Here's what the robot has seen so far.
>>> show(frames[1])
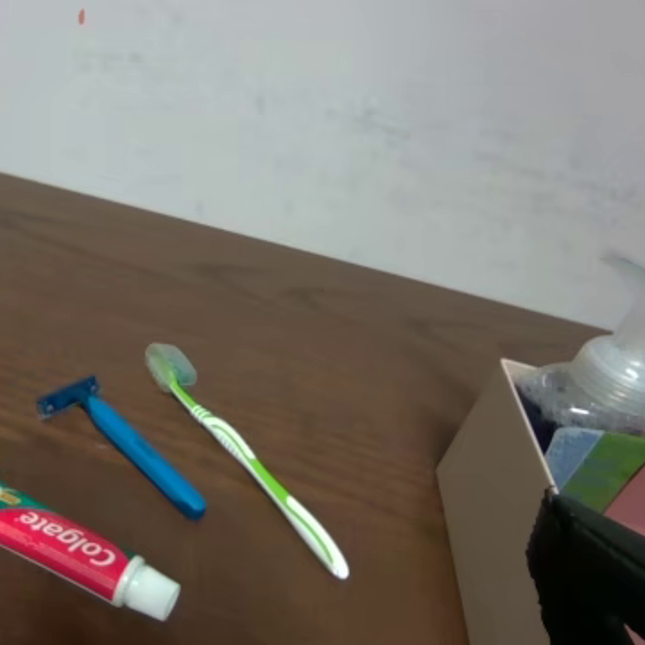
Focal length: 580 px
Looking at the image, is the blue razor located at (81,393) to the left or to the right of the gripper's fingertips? left
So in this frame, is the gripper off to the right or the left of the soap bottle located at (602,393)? left
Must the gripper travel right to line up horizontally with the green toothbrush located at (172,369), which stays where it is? no
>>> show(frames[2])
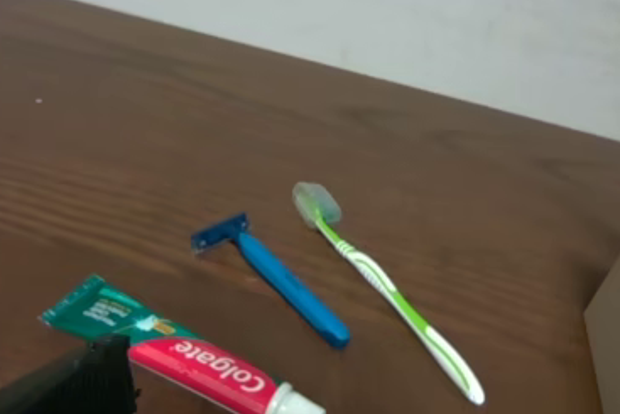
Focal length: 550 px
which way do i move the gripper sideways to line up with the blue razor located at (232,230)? left
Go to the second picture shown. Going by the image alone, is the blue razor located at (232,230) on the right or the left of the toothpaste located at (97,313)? right
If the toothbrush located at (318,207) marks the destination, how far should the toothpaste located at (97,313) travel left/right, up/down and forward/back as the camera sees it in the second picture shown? 9.7 centimeters right; 4.5 centimeters up; 10.8 centimeters forward
